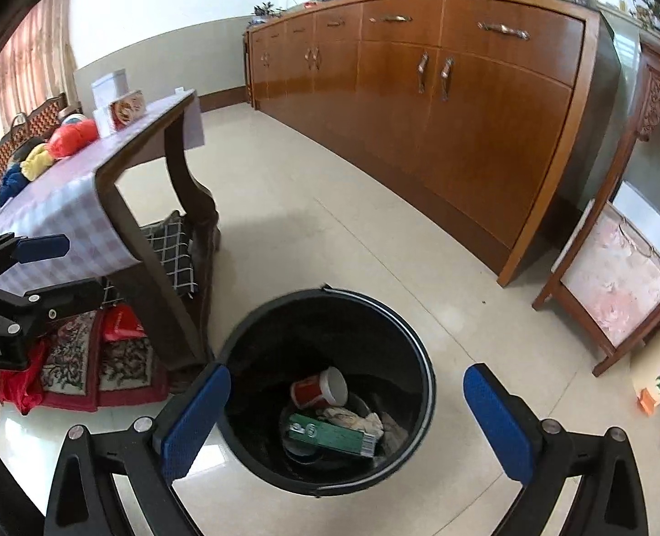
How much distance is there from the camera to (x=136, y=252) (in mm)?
263

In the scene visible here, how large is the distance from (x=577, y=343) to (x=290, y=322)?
2.489ft

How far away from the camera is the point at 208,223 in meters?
0.729

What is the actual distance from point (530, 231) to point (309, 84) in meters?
1.217

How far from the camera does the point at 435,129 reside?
2.282 feet

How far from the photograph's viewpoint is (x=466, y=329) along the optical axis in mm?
583

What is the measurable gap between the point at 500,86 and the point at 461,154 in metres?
0.232

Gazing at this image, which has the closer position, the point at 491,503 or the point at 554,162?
the point at 491,503

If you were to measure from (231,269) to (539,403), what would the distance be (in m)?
0.832

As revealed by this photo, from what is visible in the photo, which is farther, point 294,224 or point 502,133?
point 294,224

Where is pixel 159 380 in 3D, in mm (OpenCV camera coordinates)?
(-304, 191, 397)

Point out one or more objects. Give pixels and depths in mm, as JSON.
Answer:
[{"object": "green carton", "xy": [332, 434], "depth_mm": 344}, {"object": "red-and-white cup", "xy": [317, 389], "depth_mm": 423}, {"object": "black trash bin", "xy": [379, 316], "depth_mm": 332}]

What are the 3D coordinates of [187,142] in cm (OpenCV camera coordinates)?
(-37.2, -33.1, 60.9)

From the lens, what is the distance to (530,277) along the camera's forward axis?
0.701 m

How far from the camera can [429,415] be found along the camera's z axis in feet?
0.774

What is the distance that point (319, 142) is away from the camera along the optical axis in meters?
1.356

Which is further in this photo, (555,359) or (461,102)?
(461,102)

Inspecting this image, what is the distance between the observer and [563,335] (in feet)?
1.796
